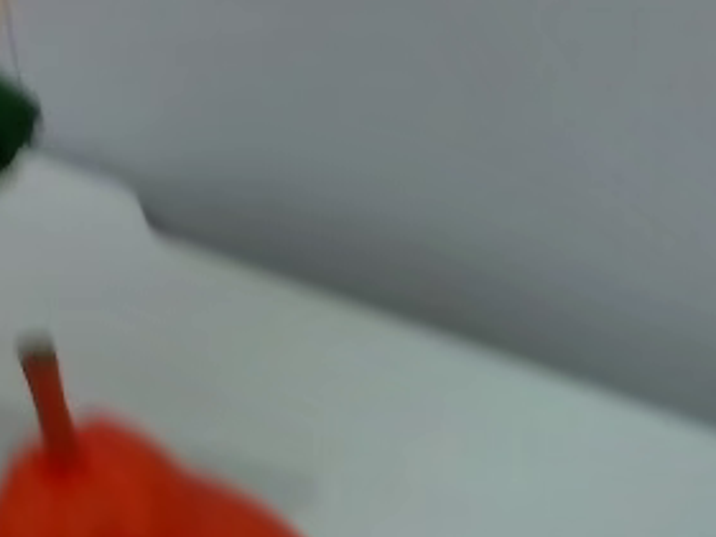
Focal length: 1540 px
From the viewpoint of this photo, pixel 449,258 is 47.9 cm away.
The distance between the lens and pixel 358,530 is 38.8 cm.
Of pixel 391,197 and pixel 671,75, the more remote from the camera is pixel 391,197.
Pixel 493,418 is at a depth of 42.3 cm.
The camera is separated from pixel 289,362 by 44.9 cm.
